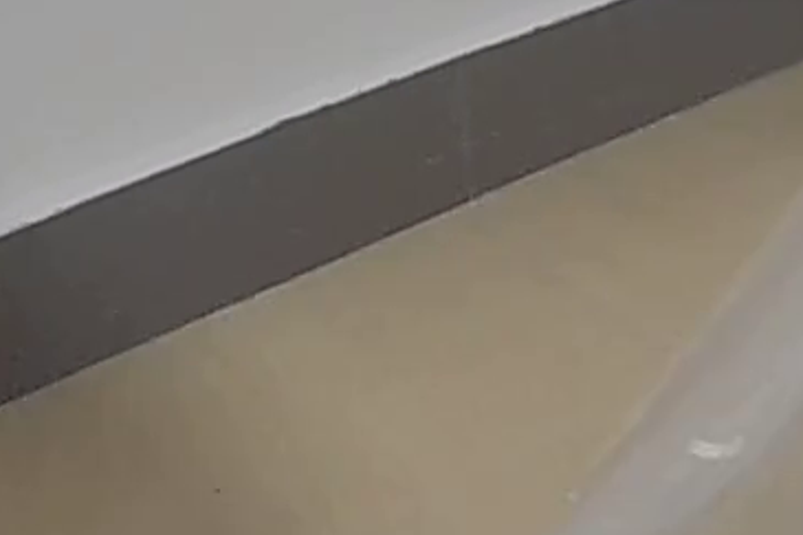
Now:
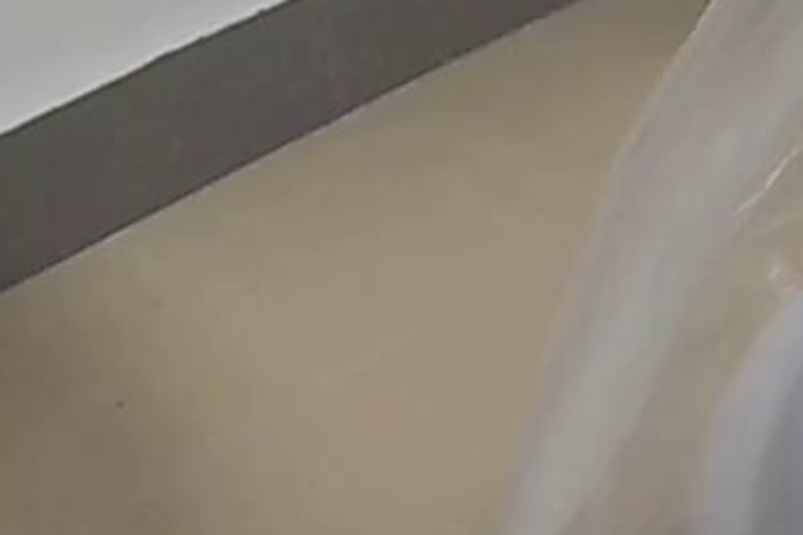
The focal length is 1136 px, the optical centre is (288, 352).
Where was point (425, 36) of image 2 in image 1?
[563, 118]
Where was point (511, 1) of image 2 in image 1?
[654, 86]
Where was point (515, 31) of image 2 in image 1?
[656, 119]
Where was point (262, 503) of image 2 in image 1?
out of view
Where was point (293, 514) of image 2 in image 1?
out of view
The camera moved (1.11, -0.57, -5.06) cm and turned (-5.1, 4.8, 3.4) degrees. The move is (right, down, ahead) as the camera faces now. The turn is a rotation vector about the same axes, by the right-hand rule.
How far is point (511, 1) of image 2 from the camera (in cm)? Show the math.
Same point in image 1: (654, 86)
Lens distortion: too large to triangulate
Depth by eye ≈ 75.1 cm
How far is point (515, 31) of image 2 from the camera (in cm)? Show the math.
Same point in image 1: (656, 119)
Lens distortion: too large to triangulate
Depth by eye ≈ 76.9 cm
